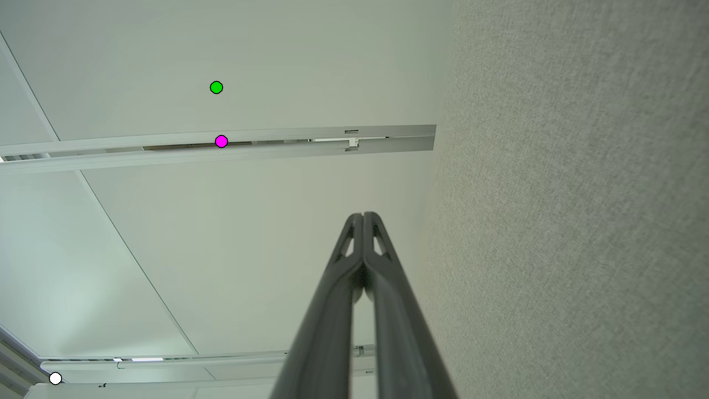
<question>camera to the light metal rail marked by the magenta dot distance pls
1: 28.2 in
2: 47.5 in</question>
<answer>1</answer>
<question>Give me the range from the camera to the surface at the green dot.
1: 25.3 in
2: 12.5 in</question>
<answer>1</answer>
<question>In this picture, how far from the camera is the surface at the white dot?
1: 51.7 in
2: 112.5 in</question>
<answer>1</answer>
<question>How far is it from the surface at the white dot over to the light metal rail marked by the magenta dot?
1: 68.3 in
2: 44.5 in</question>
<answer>1</answer>
